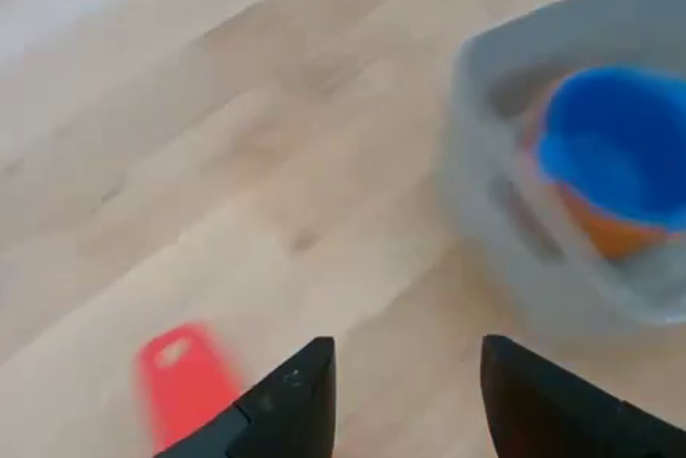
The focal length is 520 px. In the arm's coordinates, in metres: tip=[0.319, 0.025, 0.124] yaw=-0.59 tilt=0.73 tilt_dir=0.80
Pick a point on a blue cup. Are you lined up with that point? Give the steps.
Blue cup: at (649, 134)
Spot straight below the gripper: (342, 420)
Offset right in the image: about 0.140 m
Offset up in the image: about 0.126 m
Image right, in the arm's axes = (cos(yaw), sin(yaw)) = (cos(-0.59), sin(-0.59)) = (0.831, -0.556)
Image up, in the arm's axes = (-sin(yaw), cos(yaw)) = (0.556, 0.831)
Move = offset right * image right + offset up * image up = 0.140 * (0.831, -0.556) + 0.126 * (0.556, 0.831) = (0.186, 0.027) m
New position = tip + move = (0.319, 0.025) + (0.186, 0.027) = (0.505, 0.052) m
Length of the move = sqrt(0.186^2 + 0.027^2) = 0.188 m
Lined up (within 0.02 m)? 0.188 >= 0.02, so no
